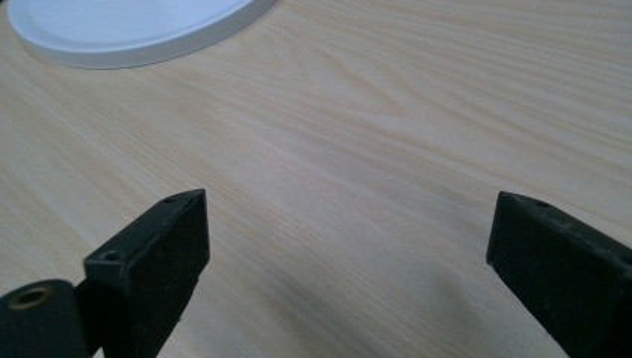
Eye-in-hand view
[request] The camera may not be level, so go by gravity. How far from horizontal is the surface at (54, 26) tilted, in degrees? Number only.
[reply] 2
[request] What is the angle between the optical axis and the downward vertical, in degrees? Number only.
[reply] 32
